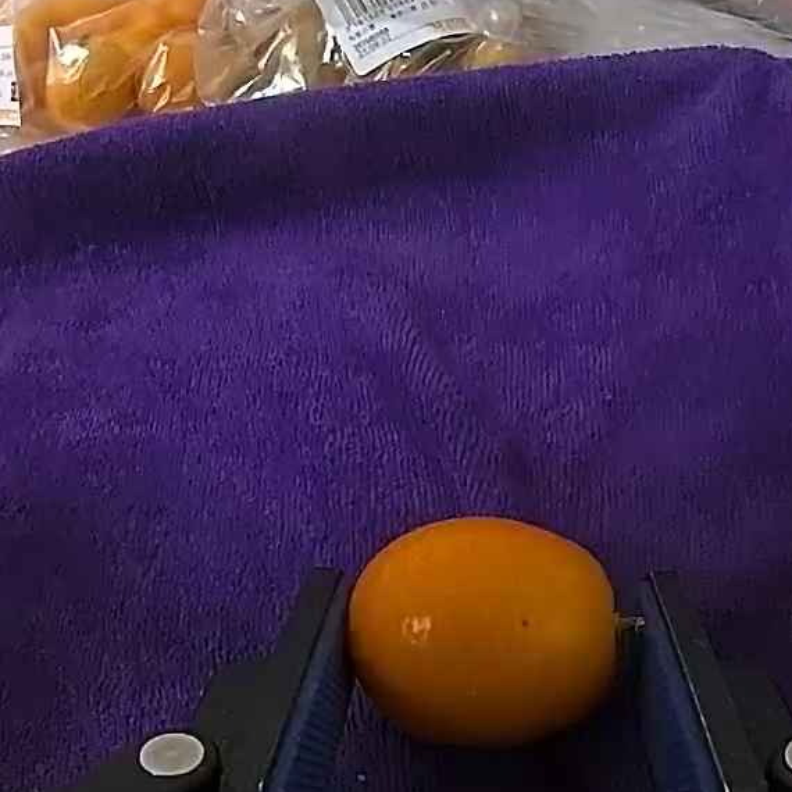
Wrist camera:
The purple towel at pixel (18, 442) won't move. To reach it, does the orange at pixel (481, 624) go up or down in the image?
Up

Is it left or right that the purple towel at pixel (18, 442) needs to move in order to be horizontally centred in the image?
Right

Is the orange at pixel (481, 624) narrow enough to fit in a gripper that opens to 17 millimetres?
No

Horizontally in the photo, is the path from the orange at pixel (481, 624) to the purple towel at pixel (18, 442) to the right or to the left?
Left

Versus the purple towel at pixel (18, 442), is the orange at pixel (481, 624) closer or farther in camera depth?
Closer

